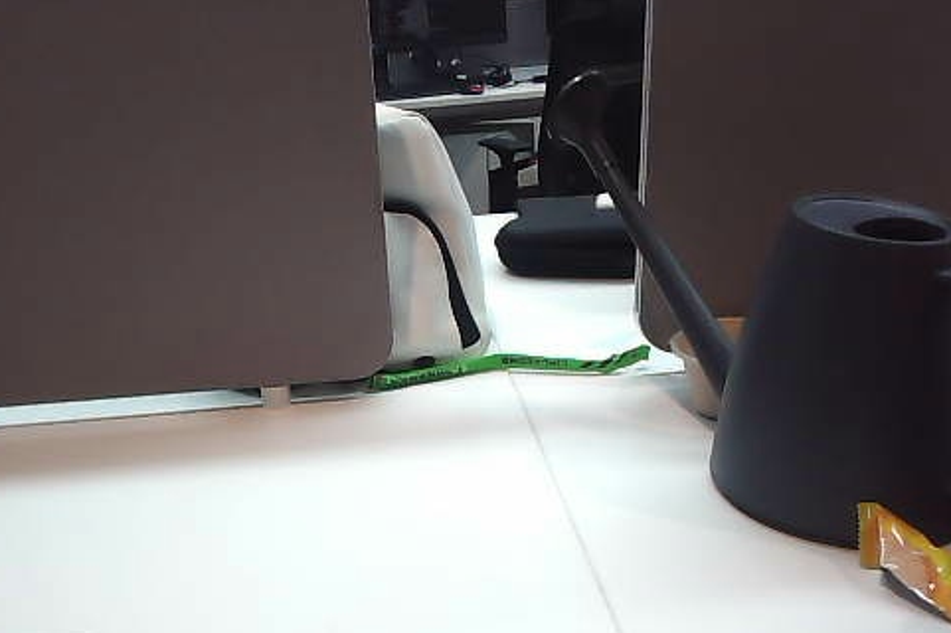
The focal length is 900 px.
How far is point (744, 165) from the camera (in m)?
0.66
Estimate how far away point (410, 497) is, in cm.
58.7
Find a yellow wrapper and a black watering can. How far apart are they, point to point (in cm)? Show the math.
Yellow wrapper: at (934, 570), depth ≈ 44.9 cm
Black watering can: at (841, 366), depth ≈ 47.8 cm
Difference across the image ≈ 10.8 cm
Depth difference = 47.8 − 44.9 = 2.9 cm
Straight-line distance = √(difference across the image² + depth difference²) = √(10.8² + 2.9²) = 11.2 cm
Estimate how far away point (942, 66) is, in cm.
61.4
